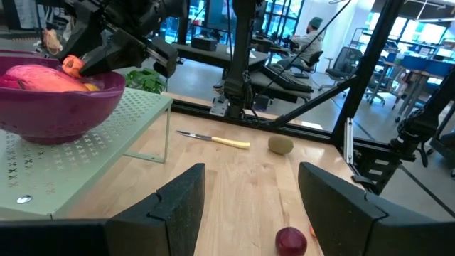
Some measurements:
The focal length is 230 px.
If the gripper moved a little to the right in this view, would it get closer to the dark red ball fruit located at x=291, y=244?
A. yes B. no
A. yes
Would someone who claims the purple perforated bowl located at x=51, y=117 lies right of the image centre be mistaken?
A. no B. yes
B. yes
